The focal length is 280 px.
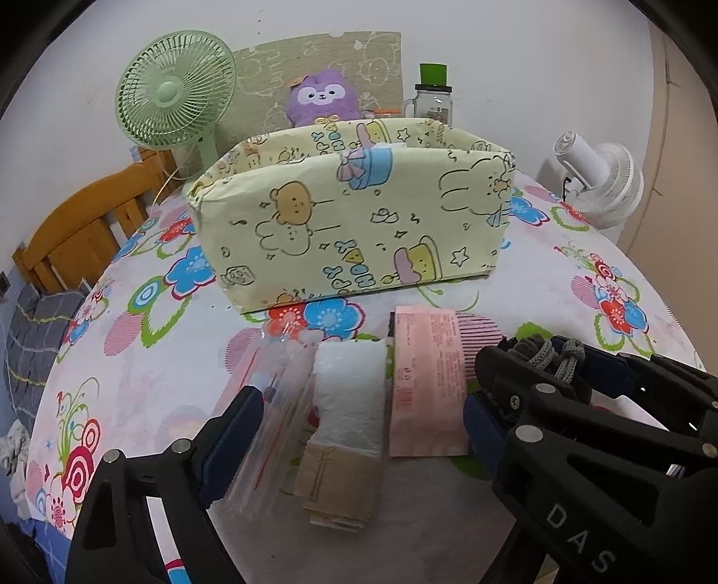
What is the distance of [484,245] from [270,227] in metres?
0.14

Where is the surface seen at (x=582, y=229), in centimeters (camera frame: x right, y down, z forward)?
(27.9, -10.7, 25.4)

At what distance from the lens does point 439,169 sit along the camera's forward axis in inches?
5.04

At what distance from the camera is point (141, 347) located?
17.4 centimetres

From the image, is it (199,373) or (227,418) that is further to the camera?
(199,373)

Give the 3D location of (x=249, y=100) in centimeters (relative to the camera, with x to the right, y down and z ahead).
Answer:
(-24.7, -46.8, 43.4)

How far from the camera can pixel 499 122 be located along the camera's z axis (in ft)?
1.74

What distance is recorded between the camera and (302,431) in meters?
0.12

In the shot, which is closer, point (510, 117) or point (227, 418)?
point (227, 418)

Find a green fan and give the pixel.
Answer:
(175, 90)

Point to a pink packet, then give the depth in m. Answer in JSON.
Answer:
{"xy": [426, 373], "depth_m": 0.139}

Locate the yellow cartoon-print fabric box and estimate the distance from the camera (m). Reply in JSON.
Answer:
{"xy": [350, 224], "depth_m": 0.146}

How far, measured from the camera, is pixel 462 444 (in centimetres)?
11.6

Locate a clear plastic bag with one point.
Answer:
(273, 404)

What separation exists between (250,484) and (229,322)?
118 mm

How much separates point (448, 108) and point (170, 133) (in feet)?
1.62

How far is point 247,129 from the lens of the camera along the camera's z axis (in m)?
0.48

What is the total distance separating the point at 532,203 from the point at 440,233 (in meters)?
0.24

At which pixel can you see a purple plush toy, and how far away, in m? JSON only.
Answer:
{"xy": [321, 96], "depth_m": 0.394}

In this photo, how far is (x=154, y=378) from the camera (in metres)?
0.15

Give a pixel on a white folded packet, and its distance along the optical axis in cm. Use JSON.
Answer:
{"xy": [348, 395], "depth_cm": 12.7}

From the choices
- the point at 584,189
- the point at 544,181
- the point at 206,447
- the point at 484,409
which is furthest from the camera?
the point at 544,181

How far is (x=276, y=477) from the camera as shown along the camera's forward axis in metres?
0.11
